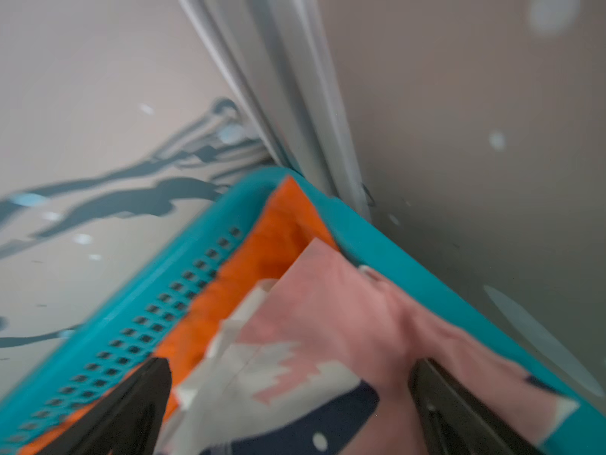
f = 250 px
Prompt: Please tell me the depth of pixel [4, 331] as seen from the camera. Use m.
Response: 0.160

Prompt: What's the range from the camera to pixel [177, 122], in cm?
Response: 16.4

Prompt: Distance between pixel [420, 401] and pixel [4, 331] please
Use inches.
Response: 9.9

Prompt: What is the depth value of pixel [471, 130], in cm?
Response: 9.6

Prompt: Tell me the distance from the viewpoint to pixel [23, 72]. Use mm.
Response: 113

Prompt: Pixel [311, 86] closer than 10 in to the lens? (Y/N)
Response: Y.

